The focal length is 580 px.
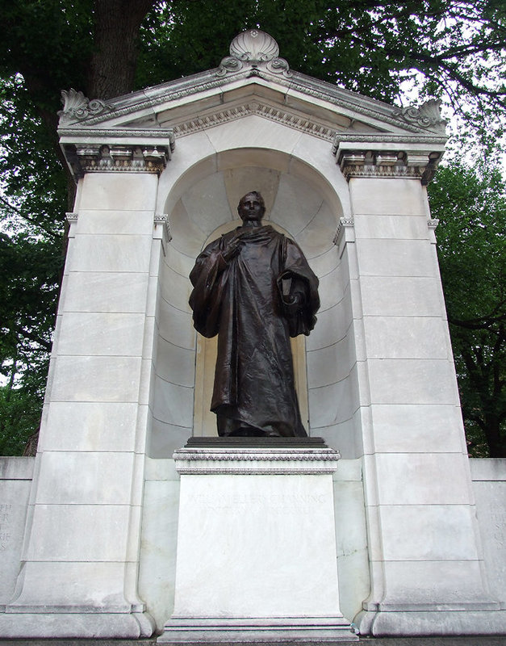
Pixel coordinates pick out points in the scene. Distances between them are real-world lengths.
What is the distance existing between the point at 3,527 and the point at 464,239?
48.0 feet

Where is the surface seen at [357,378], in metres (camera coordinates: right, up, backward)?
(1.27, -0.68, -7.09)

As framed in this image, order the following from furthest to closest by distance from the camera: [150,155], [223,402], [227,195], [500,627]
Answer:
[227,195] → [150,155] → [223,402] → [500,627]

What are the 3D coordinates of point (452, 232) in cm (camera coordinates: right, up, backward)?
(577, 263, -1677)

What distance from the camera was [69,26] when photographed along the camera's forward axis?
12.3 meters

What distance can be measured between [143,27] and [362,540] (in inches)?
526

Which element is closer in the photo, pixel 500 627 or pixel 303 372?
pixel 500 627

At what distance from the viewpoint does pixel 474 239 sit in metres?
16.8

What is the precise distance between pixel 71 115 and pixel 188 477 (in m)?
5.53

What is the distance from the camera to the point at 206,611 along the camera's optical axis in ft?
17.9

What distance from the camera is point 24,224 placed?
59.8 ft

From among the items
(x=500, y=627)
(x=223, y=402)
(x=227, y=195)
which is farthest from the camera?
(x=227, y=195)

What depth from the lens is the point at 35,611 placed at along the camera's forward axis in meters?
5.53

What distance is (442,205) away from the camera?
59.9 feet

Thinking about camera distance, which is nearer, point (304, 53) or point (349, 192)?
point (349, 192)

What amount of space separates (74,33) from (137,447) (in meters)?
10.2

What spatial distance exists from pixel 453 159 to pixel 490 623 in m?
16.2

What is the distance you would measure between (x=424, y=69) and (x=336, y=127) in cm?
775

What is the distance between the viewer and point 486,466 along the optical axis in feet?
22.4

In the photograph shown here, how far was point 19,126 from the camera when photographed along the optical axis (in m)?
14.5

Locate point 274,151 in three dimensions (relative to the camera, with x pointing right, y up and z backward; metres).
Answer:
(0.34, 2.67, -9.02)

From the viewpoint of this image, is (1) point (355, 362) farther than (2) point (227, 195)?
No

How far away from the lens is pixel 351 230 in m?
8.05
